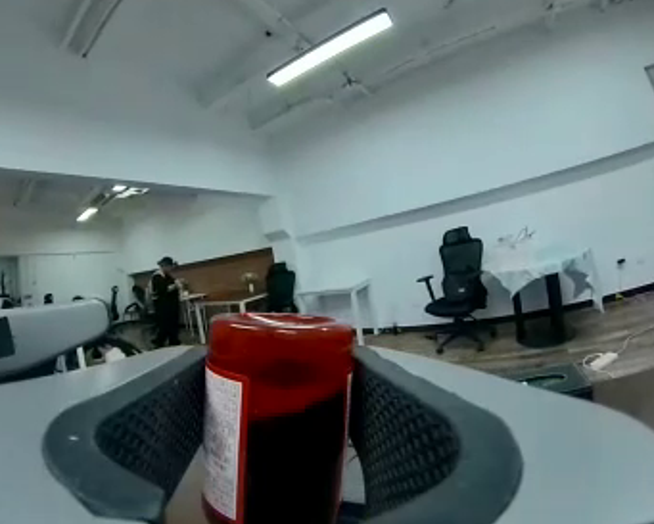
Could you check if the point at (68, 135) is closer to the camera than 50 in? nope
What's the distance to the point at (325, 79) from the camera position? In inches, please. approximately 135.0 in
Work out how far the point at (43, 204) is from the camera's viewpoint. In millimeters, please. approximately 4854 mm
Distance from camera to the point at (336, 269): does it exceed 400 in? nope
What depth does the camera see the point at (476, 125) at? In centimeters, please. approximately 311.3 cm
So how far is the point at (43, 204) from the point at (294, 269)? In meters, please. approximately 6.284 m
